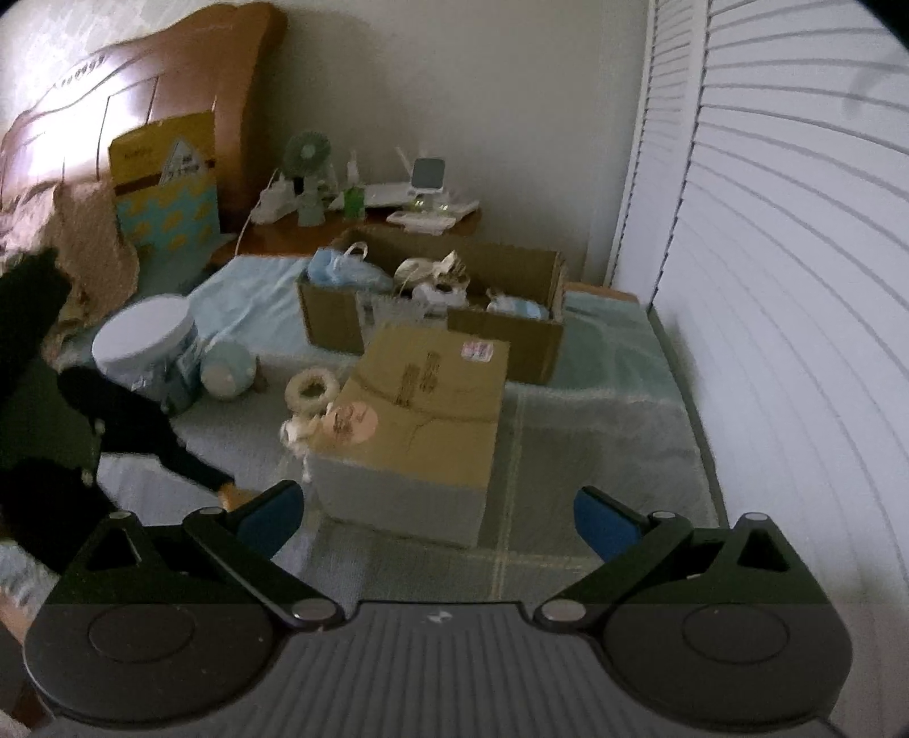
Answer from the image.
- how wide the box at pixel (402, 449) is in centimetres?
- approximately 9.2 cm
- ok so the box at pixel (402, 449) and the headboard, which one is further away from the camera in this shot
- the headboard
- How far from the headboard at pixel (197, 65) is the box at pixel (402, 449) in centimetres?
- approximately 115.0 cm
